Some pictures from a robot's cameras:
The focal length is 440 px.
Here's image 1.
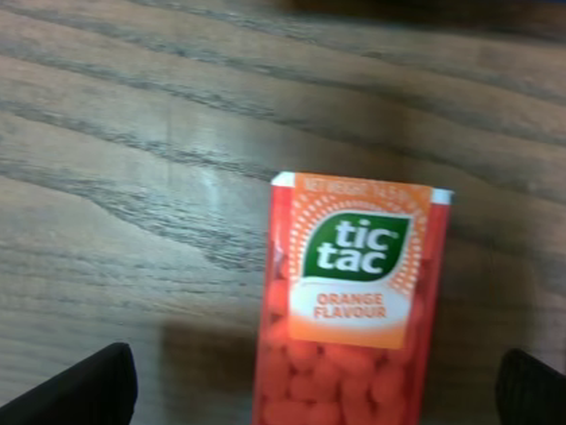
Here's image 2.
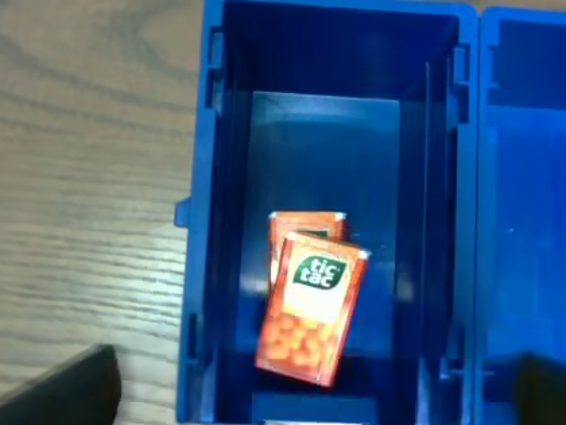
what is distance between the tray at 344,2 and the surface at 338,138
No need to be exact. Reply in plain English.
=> Around 0.08 m, point to point.
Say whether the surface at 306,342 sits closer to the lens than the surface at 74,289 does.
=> yep
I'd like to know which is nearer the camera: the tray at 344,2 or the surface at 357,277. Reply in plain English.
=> The tray at 344,2 sits closer.
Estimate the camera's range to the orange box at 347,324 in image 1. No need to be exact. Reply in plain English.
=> Depth: 0.09 m.
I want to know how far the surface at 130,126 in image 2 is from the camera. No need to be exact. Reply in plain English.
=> About 0.24 m.
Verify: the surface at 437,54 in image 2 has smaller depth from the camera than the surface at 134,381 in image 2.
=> yep
